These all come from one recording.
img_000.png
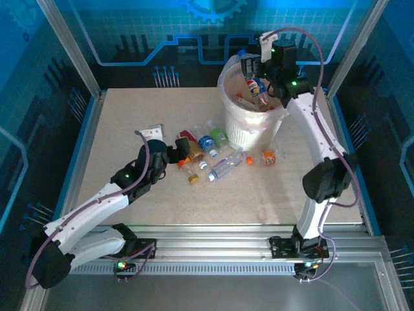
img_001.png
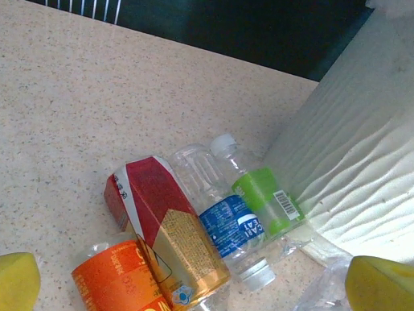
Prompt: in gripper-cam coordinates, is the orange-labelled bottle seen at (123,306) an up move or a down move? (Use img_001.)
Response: down

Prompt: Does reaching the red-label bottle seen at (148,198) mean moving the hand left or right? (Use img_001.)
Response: left

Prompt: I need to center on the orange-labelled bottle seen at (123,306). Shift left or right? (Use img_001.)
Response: left

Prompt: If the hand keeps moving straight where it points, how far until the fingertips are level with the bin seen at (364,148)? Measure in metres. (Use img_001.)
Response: 0.184

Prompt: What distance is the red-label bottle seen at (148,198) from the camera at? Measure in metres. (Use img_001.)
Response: 0.284

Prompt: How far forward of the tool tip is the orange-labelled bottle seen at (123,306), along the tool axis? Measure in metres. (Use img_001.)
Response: 0.087

